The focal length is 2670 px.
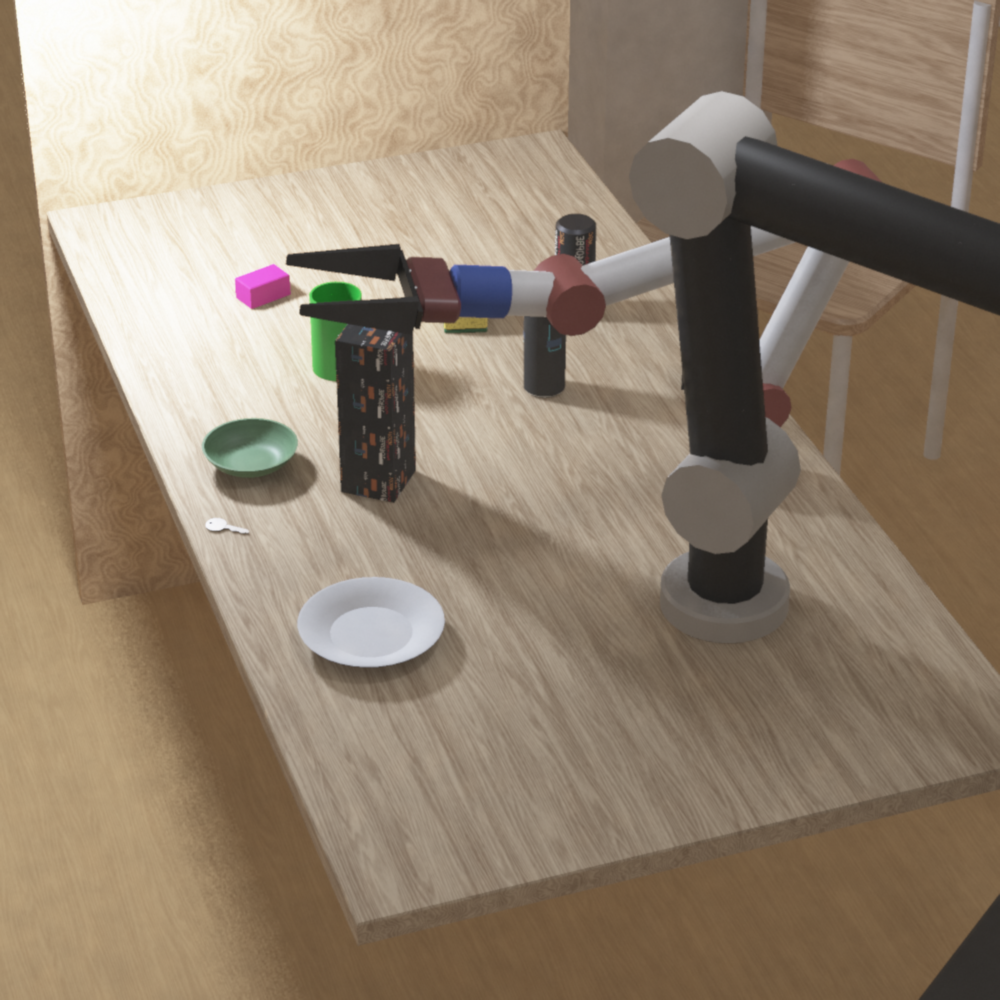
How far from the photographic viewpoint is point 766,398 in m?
3.095

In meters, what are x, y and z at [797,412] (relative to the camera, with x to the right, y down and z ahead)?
(0.512, -0.150, 4.585)

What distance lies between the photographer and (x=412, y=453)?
3186mm

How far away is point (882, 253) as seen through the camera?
2.597 metres

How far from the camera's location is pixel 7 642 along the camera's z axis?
4055mm

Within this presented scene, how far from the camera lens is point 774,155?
2.646m

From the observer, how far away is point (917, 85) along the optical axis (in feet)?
13.596

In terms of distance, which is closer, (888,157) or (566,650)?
(566,650)

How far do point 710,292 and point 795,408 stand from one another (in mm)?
1887

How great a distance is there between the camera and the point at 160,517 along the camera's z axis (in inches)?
161.04

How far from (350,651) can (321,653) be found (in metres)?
0.040

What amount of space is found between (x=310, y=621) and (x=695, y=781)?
18.96 inches

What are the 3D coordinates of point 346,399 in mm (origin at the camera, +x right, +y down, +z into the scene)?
(-178, -117, 3094)

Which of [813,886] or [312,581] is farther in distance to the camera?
[813,886]

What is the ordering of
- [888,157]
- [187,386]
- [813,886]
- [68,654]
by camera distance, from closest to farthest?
1. [187,386]
2. [813,886]
3. [68,654]
4. [888,157]

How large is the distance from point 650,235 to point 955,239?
1.612 metres

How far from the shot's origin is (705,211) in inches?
104.63

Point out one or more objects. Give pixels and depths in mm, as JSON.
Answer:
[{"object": "bowl", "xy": [250, 446], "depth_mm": 3247}, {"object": "box", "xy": [375, 411], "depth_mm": 3090}]
